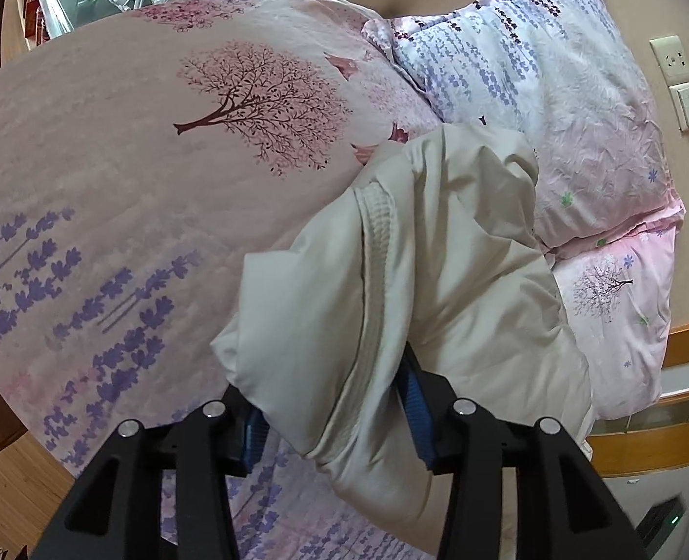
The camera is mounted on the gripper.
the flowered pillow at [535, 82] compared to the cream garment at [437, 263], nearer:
The cream garment
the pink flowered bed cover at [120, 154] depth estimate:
10.7 centimeters
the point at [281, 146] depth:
17.3 centimeters
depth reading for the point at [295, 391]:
8.9 centimeters
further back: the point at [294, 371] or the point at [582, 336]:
The point at [582, 336]
